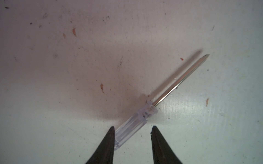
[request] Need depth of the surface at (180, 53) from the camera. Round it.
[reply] 10 cm or so.
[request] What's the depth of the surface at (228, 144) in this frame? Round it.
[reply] Estimated at 11 cm.
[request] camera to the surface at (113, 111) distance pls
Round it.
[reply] The depth is 12 cm.
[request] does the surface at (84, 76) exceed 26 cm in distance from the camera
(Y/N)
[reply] N
